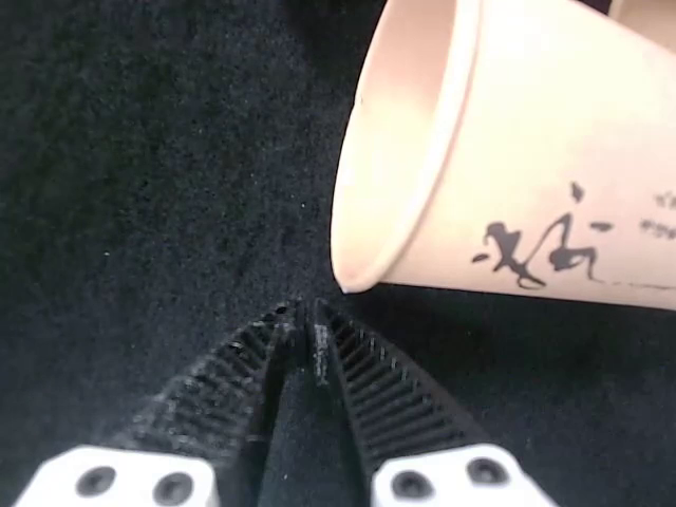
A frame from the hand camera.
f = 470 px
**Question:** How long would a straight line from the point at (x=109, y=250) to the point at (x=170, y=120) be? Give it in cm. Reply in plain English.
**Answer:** Straight-line distance, the point at (x=109, y=250) to the point at (x=170, y=120): 4 cm.

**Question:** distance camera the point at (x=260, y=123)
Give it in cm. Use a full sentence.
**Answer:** From the viewpoint of this photo, the point at (x=260, y=123) is 14 cm away.

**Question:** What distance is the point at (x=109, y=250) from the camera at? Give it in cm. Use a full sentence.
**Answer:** The distance from the camera to the point at (x=109, y=250) is 14 cm.

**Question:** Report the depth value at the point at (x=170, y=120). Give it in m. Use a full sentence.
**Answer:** Relative to the camera, the point at (x=170, y=120) sits at a depth of 0.14 m.

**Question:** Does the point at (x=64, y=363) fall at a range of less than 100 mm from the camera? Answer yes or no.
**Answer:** no

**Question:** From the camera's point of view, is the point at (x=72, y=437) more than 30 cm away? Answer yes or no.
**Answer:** no

